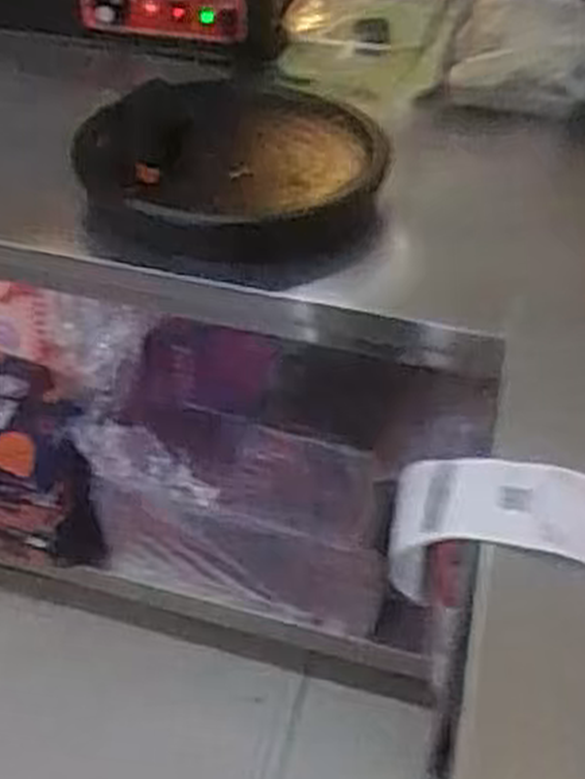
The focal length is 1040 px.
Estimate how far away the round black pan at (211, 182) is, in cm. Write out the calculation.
Opposite edges: (70, 162), (391, 162)
Physical size ≈ 36.3 cm
Size in pixels = 391 - 70 = 321 px
Depth = focal length × physical size / size in pixels = 1040 × 36.3 / 321 = 117.6 cm
